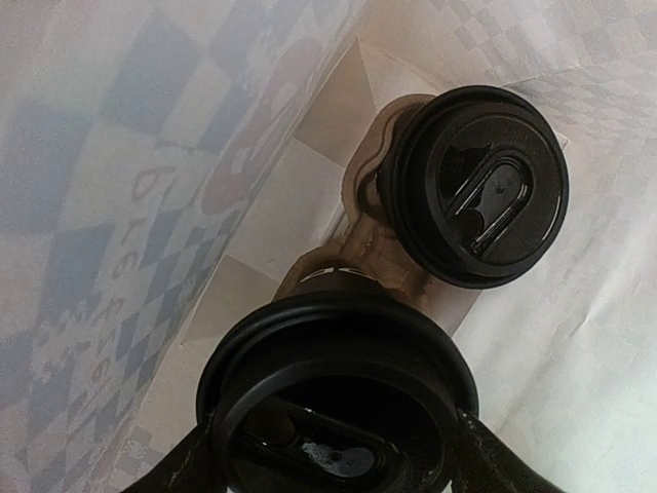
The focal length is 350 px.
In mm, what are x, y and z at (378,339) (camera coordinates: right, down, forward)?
(10, 21, 81)

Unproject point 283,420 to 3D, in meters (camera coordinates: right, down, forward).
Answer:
(-0.013, 0.042, 0.080)

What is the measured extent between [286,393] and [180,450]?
0.100ft

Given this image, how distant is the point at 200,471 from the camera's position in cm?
6.8

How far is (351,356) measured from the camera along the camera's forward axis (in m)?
0.073

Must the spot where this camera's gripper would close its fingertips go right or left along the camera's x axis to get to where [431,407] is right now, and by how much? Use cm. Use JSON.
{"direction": "right", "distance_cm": 2.2}

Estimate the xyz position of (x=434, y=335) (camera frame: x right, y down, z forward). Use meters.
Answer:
(0.026, 0.022, 0.088)

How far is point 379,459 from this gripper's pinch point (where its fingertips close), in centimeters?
1.6

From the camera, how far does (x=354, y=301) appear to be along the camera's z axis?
3.39 inches

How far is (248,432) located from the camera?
7.9cm

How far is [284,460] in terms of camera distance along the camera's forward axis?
82mm

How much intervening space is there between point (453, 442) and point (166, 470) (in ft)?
0.233

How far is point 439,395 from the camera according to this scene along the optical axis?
74mm

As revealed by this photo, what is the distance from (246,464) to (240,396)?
24mm

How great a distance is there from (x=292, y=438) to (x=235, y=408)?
0.75 inches

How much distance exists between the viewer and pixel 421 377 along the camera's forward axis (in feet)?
0.244

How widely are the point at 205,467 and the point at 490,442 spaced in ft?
0.231

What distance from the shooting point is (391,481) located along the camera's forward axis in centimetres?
8.2

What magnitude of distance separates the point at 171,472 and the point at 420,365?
0.209 ft

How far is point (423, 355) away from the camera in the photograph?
0.279 feet

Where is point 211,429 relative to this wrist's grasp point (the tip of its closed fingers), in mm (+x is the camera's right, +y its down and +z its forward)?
(-33, -8, -16)
